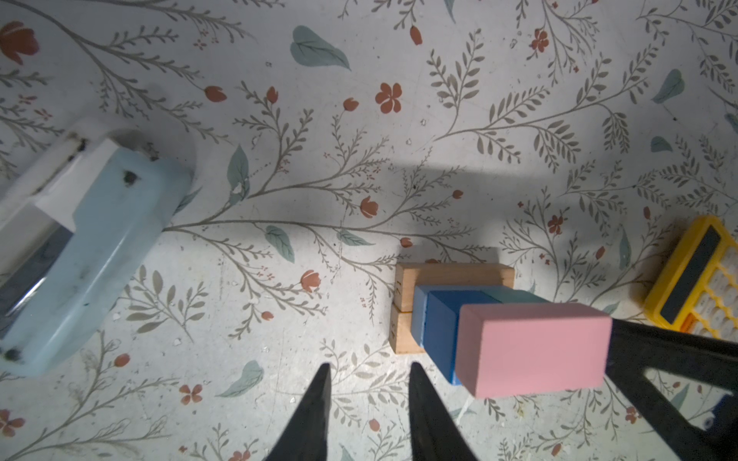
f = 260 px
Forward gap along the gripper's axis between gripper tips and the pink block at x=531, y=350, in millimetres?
8mm from the fingertips.

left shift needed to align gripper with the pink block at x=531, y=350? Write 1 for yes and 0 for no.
0

